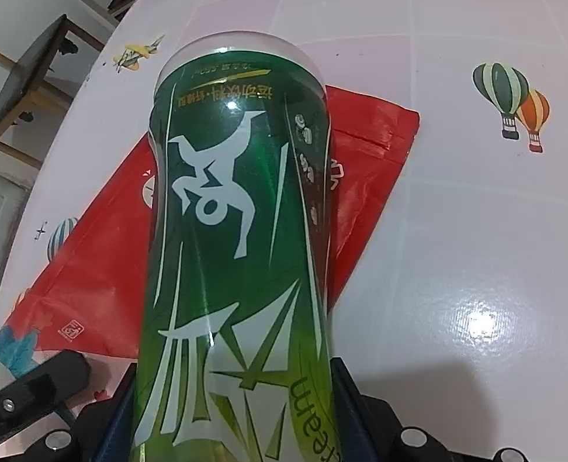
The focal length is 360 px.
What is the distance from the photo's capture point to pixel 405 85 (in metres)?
0.169

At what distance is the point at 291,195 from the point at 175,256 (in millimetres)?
37

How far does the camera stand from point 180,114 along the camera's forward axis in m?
0.110

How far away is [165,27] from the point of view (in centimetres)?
31.4

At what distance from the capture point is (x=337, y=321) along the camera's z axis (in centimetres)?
13.9

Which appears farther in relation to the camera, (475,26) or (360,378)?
(475,26)

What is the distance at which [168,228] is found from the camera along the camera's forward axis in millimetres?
99

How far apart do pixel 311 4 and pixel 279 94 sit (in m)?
0.170

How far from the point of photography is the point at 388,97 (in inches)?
6.73

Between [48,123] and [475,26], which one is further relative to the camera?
[48,123]

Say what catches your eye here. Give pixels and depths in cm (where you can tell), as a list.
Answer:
- empty green-labelled plastic bottle (238, 258): 9.3 cm
- red bag (103, 269)
- wooden chair (16, 71): 92.7 cm

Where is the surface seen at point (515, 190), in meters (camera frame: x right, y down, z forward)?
(0.097, -0.020, 0.128)

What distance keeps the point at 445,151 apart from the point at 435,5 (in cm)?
11.7

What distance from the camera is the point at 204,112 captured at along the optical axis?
0.109 metres

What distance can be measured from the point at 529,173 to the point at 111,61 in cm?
39.1

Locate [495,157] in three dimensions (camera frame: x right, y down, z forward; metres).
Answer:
(0.093, -0.035, 0.137)

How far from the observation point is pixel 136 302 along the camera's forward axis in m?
0.168

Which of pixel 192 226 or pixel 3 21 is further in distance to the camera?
pixel 3 21
